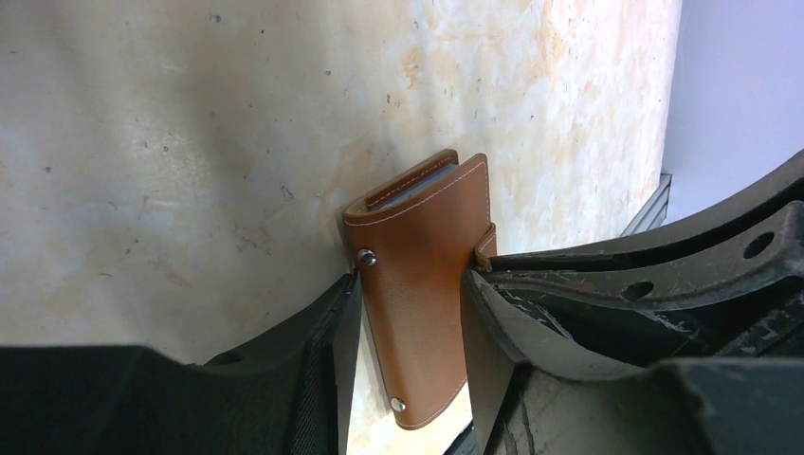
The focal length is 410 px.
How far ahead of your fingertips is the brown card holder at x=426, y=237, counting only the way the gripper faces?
approximately 0.6 in
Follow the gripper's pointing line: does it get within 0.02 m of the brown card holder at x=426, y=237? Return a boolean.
true
